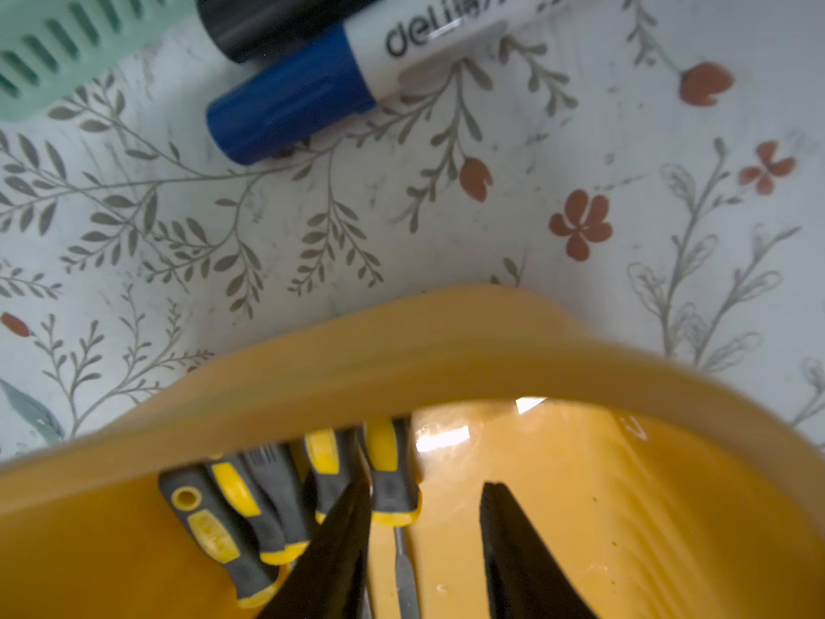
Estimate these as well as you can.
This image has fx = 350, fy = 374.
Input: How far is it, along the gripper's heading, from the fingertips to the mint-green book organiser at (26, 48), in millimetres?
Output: 26 millimetres.
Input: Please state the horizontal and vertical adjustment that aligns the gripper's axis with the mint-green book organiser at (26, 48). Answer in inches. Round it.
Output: 3 inches to the left, 4 inches up.
